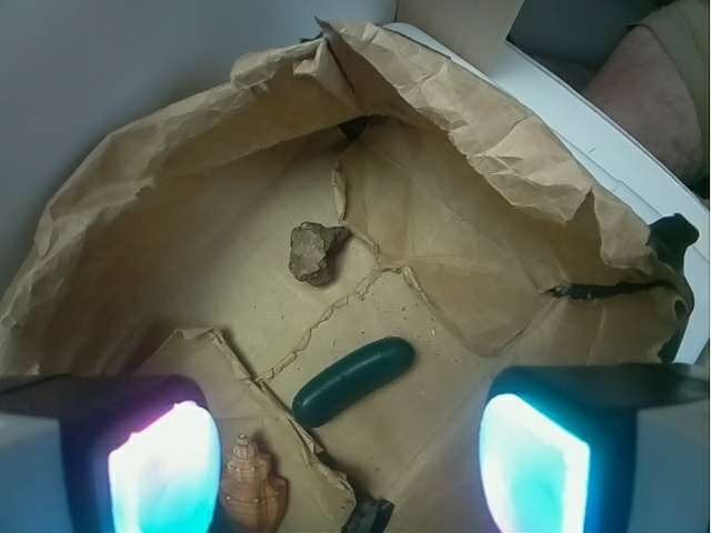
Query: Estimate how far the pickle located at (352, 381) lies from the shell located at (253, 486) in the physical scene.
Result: Roughly 7.5 centimetres in a straight line.
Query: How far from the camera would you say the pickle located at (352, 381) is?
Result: It's roughly 19.6 centimetres from the lens.
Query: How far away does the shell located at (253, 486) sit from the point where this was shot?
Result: Approximately 18.5 centimetres.
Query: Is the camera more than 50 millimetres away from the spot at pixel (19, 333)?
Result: Yes.
